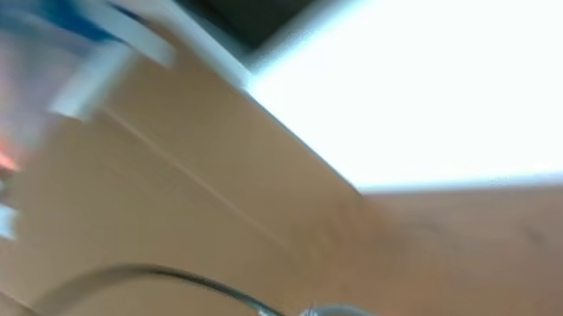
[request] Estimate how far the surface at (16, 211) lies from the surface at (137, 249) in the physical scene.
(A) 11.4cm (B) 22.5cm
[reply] B
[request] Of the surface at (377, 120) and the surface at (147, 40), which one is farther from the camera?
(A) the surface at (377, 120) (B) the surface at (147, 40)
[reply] B
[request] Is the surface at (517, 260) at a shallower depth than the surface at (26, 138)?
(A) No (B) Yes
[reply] B
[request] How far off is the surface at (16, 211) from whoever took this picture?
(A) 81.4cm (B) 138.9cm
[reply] A
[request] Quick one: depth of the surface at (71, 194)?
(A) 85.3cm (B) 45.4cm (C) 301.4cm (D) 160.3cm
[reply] A
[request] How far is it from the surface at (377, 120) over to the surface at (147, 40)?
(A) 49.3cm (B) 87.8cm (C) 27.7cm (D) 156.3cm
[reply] A
